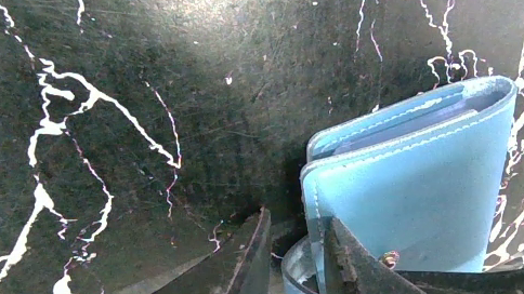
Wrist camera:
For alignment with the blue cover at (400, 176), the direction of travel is right.
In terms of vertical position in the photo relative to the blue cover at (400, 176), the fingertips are further down.
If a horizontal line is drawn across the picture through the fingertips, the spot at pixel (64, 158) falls above it.
